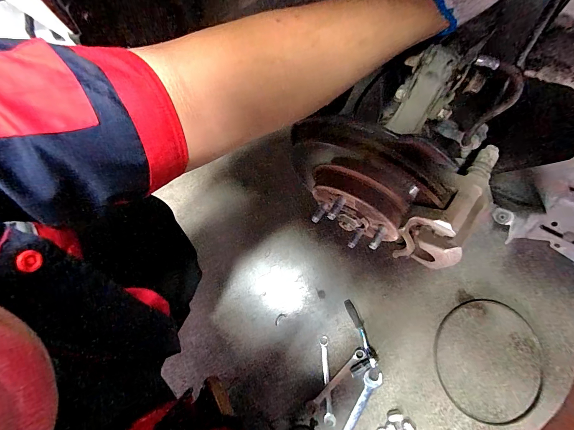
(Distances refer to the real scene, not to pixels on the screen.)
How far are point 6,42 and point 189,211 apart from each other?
2.057ft

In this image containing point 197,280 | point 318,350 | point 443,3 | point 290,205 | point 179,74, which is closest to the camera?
point 179,74

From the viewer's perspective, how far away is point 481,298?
0.725 metres

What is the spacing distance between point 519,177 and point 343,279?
1.646 feet

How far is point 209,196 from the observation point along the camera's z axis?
2.663ft

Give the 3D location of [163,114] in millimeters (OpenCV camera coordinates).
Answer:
(-87, -71, 214)

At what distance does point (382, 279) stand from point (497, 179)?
392 millimetres

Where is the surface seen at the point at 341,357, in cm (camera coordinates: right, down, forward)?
(12.4, 32.6, 69.1)

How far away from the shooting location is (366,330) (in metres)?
0.712

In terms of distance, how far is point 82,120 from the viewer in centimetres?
18.8

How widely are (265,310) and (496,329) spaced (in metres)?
0.536

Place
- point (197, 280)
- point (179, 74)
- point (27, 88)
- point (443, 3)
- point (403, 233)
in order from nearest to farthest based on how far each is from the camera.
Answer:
1. point (27, 88)
2. point (179, 74)
3. point (443, 3)
4. point (403, 233)
5. point (197, 280)

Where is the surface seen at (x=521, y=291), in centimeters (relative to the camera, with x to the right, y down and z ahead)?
(55.3, 18.0, 71.5)

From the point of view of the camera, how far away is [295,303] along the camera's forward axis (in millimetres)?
732

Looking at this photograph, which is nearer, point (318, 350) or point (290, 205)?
point (318, 350)

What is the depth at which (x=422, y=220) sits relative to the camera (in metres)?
0.336

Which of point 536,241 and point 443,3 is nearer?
point 443,3

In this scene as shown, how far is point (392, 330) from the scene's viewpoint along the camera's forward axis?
0.715 m

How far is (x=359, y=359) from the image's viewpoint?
2.269ft

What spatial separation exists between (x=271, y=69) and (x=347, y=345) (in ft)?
2.119

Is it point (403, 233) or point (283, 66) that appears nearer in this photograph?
point (283, 66)

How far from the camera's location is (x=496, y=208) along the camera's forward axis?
0.616m

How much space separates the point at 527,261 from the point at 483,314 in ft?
0.560
